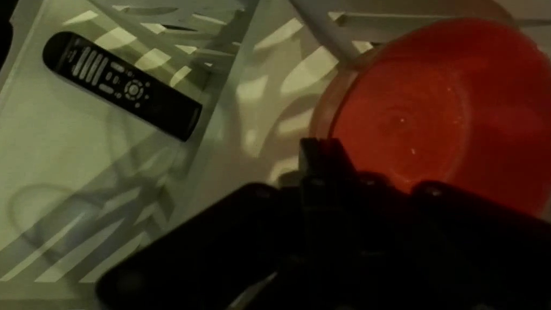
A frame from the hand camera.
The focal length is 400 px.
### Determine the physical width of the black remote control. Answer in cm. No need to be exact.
5 cm

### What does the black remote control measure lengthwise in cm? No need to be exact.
23 cm

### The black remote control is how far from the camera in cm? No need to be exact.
44 cm

